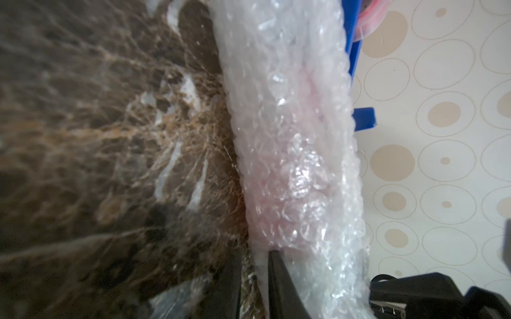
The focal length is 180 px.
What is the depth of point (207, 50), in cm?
9.2
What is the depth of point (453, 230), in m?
0.478
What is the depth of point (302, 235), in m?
0.088
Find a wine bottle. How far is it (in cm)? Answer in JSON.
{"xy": [276, 198], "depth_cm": 8.8}
